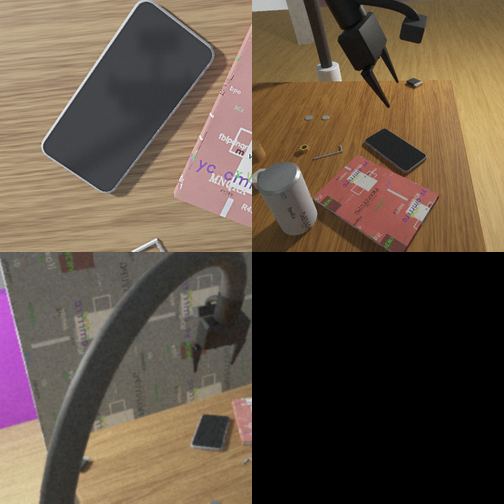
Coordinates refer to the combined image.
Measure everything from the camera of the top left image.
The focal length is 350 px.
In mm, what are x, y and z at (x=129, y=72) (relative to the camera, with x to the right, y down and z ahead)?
(3, -41, 263)

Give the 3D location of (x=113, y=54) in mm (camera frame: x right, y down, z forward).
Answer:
(-10, -54, 261)

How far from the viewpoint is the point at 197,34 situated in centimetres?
26.0

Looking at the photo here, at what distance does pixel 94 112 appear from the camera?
273 mm

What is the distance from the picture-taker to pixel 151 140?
10.83 inches

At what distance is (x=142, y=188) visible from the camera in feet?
0.961

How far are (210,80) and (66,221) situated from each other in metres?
0.171

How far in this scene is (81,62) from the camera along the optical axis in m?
0.273

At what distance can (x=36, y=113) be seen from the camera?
28.6 cm

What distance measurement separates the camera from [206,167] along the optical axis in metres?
0.271

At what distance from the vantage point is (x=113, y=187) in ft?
0.939

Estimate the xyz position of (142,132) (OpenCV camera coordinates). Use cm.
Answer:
(1.3, 0.5, 27.3)

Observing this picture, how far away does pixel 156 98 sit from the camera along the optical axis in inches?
10.47
